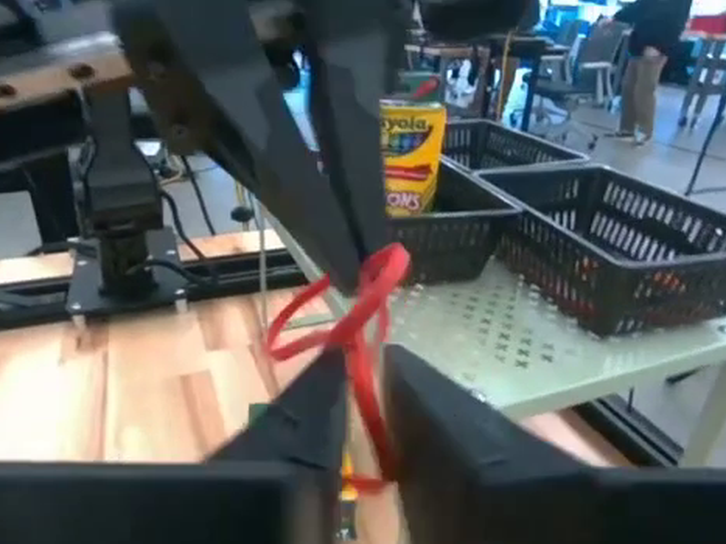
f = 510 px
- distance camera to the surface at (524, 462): 0.060 m.
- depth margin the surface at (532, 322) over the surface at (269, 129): 0.181 m.
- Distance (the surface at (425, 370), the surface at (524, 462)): 0.031 m.
